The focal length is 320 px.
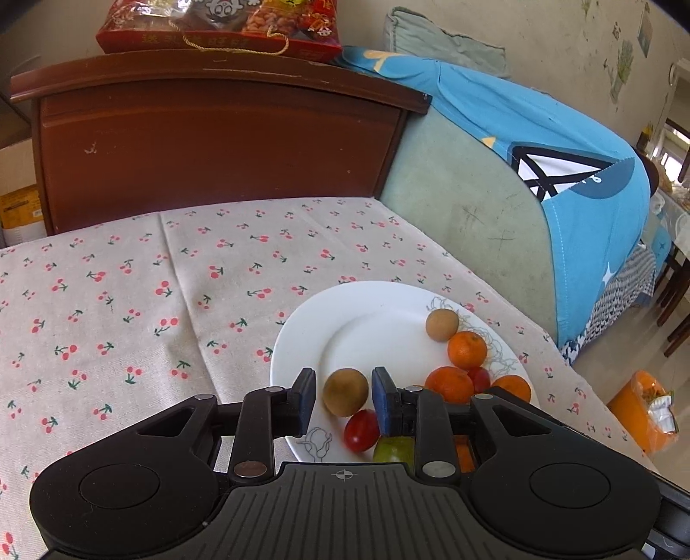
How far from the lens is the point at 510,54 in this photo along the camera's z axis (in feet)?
2.360

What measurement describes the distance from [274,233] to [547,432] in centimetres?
28.3

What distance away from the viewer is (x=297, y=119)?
313 mm

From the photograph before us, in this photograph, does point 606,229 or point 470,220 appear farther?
point 470,220

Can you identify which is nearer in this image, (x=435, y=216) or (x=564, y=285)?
(x=564, y=285)

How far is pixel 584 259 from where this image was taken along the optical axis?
0.239 meters

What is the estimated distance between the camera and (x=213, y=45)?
1.121 ft

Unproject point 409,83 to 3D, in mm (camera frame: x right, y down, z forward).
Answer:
(89, -305, 378)

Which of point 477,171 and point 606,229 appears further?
point 477,171

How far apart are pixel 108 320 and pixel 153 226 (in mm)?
117

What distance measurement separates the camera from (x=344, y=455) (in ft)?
0.510

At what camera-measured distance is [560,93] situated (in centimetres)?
87.4

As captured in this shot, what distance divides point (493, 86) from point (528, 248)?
0.618 ft

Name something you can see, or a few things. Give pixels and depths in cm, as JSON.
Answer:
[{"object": "orange", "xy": [467, 349], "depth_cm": 22.3}, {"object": "cherry-print tablecloth", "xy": [130, 302], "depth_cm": 19.7}, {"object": "white plate", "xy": [311, 328], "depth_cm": 21.7}, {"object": "red cherry tomato", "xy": [361, 430], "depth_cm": 15.9}, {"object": "brown round fruit", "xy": [441, 325], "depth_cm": 23.8}, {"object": "brown wooden cabinet", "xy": [216, 142], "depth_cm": 28.5}]

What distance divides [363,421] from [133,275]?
20.3 cm

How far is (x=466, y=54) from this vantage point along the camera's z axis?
0.615 meters

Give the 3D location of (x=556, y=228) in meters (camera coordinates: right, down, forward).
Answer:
(0.199, -0.066, 0.254)

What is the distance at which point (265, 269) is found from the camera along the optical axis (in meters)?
0.265
